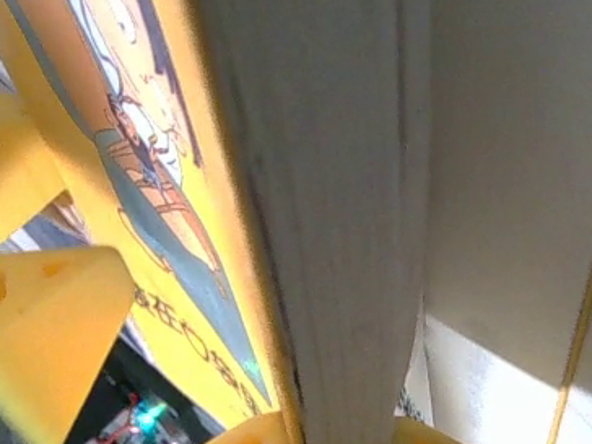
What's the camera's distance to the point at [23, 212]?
18.6 centimetres
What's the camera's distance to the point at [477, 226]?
8.1 centimetres
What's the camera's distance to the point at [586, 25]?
5.3 centimetres
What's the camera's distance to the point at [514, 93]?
6.4 centimetres
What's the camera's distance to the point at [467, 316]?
9.6 centimetres
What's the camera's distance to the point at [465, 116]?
7.1 centimetres
